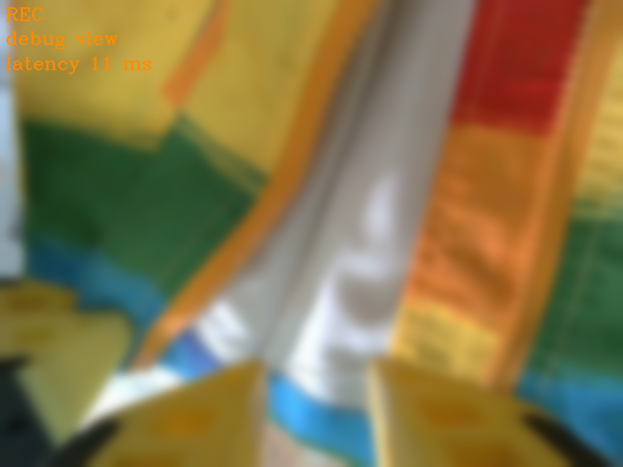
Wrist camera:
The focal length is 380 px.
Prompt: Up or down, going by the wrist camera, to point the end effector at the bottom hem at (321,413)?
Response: In the picture, down.

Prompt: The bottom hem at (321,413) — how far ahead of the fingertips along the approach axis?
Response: Around 3.4 cm forward.

